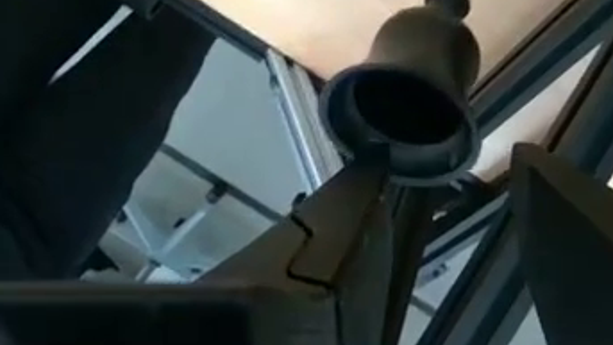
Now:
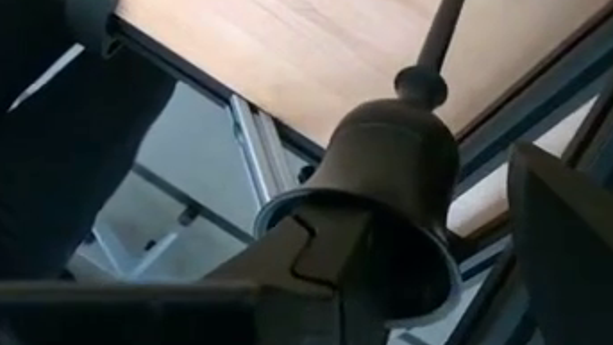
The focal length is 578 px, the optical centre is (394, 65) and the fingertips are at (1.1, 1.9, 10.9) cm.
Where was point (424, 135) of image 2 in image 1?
[453, 32]
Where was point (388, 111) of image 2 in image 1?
[420, 14]
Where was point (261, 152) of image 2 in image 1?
[297, 102]
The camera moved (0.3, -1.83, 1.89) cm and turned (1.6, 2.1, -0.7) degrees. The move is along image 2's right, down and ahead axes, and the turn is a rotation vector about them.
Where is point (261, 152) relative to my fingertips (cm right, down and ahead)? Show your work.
Match in image 1: (297, 102)
Lens distortion: small
With the camera's turn undone = (297, 102) rotated by (-1.6, -2.1, 0.7) degrees = (274, 117)
Disparity in y = 117 - 152 = -35 px
Pixels from centre = 117 - 65 = 52 px
Depth = (focal length · move down - pixels from centre · move ahead) / disparity = (578 · (-1.83) - 52 · 1.89) / (-35) = (-1057.74 - 98.28) / (-35) = -1156.02 / (-35) = 33.0 cm
Right of the camera = (x - centre x) · depth / focal length = (261 - 394) · 33.0 / 578 = -7.6 cm
Down from the camera = (y - centre y) · depth / focal length = (152 - 65) · 33.0 / 578 = 5.0 cm
Offset = (right, down, depth) - fingertips = (-7.6, 5.0, 33.0) - (1.1, 1.9, 10.9) = (-8.7, 3.1, 22.1) cm
If I closed now, would that point be between the fingertips? no
